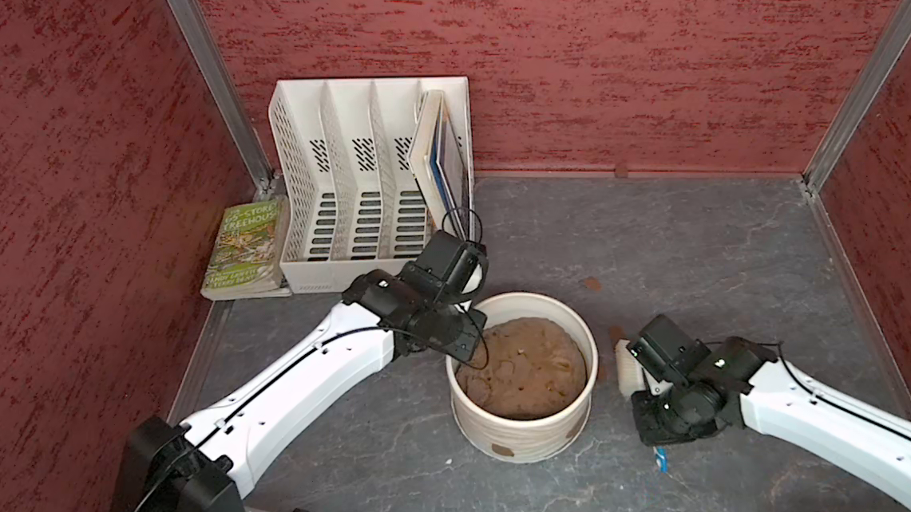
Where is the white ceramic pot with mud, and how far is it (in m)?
(522, 394), 0.808 m
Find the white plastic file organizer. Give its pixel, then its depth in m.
(350, 202), 1.176 m
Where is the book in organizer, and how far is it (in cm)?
(438, 162), 91.0 cm
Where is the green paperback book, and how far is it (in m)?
(247, 261), 1.044 m
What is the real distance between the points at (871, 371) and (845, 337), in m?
0.07
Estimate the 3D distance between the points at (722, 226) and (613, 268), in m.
0.26
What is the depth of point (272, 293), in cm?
102.1
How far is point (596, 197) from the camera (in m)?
1.21
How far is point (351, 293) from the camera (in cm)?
56.6
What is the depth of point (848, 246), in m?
1.17
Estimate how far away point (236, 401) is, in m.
0.46
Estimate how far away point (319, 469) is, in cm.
85.3
